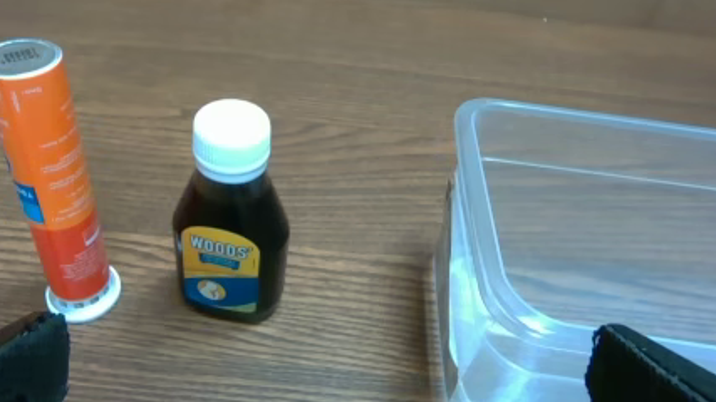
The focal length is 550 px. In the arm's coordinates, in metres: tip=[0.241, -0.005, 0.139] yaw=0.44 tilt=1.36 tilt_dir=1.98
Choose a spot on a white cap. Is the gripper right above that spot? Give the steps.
White cap: pixel (230, 144)
Where the gripper would land: below the picture
Error right in the picture ~ -0.031 m
Error up in the picture ~ 0.106 m
Picture right, in the arm's axes = (cos(yaw), sin(yaw)) = (cos(0.44), sin(0.44)) = (0.905, 0.426)
Picture up, in the arm's axes = (-sin(yaw), cos(yaw)) = (-0.426, 0.905)
Move = error right * picture right + error up * picture up = -0.031 * (0.905, 0.426) + 0.106 * (-0.426, 0.905) = (-0.073, 0.083) m
Target = tip + move = (0.241, -0.005) + (-0.073, 0.083) = (0.168, 0.078) m
Distance to move = sqrt((-0.073)**2 + 0.083**2) = 0.111 m
Lined up (within 0.02 m)? 0.111 >= 0.02, so no
